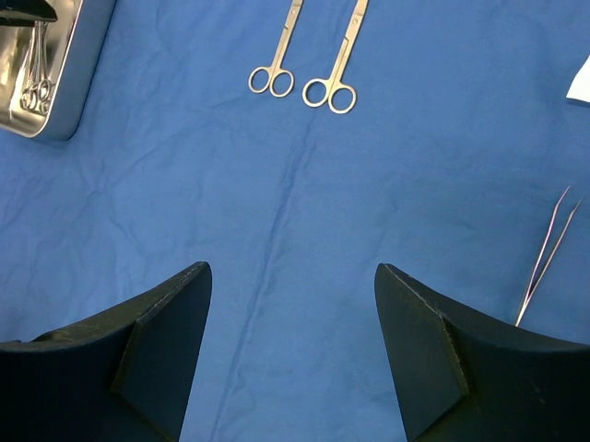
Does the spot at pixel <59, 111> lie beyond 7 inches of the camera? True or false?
true
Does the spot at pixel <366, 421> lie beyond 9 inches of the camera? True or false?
true
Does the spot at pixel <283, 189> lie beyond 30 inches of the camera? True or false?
false
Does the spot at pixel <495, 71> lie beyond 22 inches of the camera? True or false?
false
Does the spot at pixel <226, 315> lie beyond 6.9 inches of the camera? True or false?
true
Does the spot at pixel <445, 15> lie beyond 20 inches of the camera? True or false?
false
